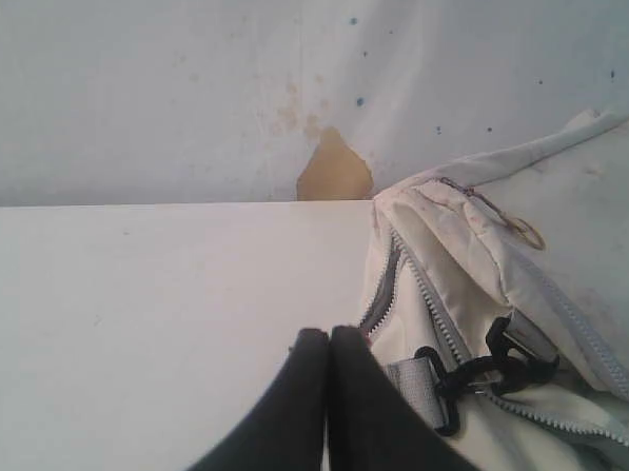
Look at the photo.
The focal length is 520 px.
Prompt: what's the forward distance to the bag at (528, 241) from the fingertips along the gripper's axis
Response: Something like 0.215 m.

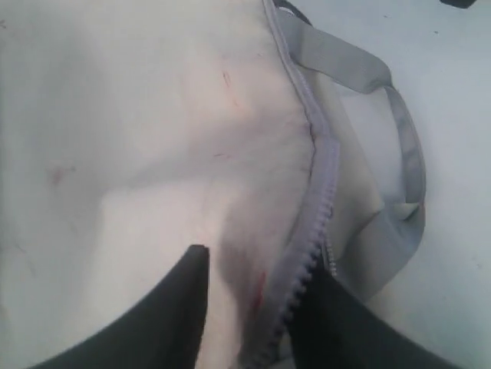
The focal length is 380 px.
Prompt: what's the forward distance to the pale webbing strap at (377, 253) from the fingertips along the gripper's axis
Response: Something like 0.133 m.

